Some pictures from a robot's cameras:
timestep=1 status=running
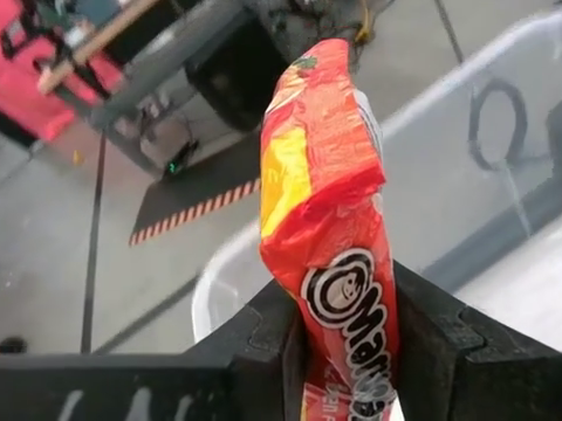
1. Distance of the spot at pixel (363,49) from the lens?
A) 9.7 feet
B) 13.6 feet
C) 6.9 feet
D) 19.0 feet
C) 6.9 feet
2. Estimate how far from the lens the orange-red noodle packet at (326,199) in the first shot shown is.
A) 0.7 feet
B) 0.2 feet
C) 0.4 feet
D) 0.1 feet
B) 0.2 feet
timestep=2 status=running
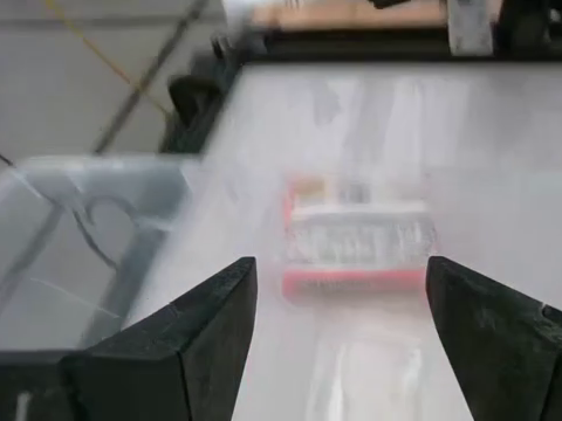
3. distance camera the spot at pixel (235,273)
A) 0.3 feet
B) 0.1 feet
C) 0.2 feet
A) 0.3 feet
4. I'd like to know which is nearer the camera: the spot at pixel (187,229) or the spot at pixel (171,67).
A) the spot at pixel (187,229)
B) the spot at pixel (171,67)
A) the spot at pixel (187,229)
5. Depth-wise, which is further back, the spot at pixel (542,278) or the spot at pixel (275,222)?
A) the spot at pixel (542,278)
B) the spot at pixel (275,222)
B) the spot at pixel (275,222)
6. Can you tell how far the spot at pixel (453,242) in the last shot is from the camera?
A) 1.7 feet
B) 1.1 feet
B) 1.1 feet
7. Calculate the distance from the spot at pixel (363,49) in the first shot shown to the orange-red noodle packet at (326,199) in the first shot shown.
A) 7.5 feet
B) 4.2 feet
A) 7.5 feet
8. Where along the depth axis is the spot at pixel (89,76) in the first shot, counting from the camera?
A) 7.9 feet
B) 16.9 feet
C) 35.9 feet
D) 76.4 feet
A) 7.9 feet
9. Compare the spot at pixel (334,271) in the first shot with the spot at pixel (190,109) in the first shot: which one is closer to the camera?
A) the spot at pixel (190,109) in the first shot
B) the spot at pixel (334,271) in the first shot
B) the spot at pixel (334,271) in the first shot
